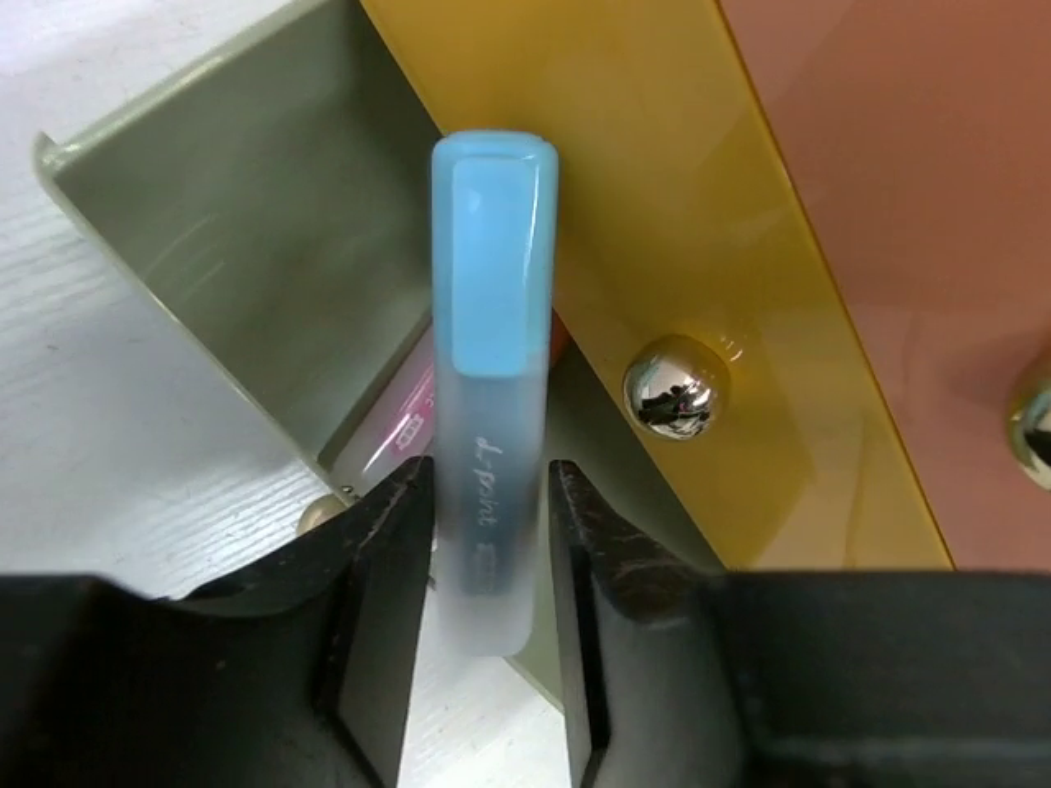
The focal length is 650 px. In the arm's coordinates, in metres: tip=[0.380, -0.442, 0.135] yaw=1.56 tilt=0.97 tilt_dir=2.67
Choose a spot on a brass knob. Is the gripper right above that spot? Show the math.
Brass knob: at (677, 381)
Where the gripper would land: (490, 472)
Gap right in the picture: about 0.026 m
Gap up in the picture: about 0.021 m
Picture right, in the arm's axes = (cos(yaw), sin(yaw)) = (cos(1.56), sin(1.56)) = (0.011, 1.000)
Picture up, in the arm's axes = (-sin(yaw), cos(yaw)) = (-1.000, 0.011)
Move = gap right * picture right + gap up * picture up = 0.026 * (0.011, 1.000) + 0.021 * (-1.000, 0.011) = (-0.021, 0.026) m
New position = tip + move = (0.380, -0.442) + (-0.021, 0.026) = (0.359, -0.416) m
Length of the move = sqrt((-0.021)^2 + 0.026^2) = 0.033 m
Lined up (within 0.02 m)? 0.033 >= 0.02, so no
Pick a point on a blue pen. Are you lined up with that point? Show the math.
Blue pen: at (495, 179)
Where the gripper would land: (490, 472)
Gap right in the picture: about -0.017 m
Gap up in the picture: about 0.057 m
Picture right, in the arm's axes = (cos(yaw), sin(yaw)) = (cos(1.56), sin(1.56)) = (0.011, 1.000)
Picture up, in the arm's axes = (-sin(yaw), cos(yaw)) = (-1.000, 0.011)
Move = gap right * picture right + gap up * picture up = -0.017 * (0.011, 1.000) + 0.057 * (-1.000, 0.011) = (-0.057, -0.016) m
New position = tip + move = (0.380, -0.442) + (-0.057, -0.016) = (0.323, -0.458) m
Length of the move = sqrt((-0.057)^2 + (-0.016)^2) = 0.059 m
Lined up (within 0.02 m)? 0.059 >= 0.02, so no
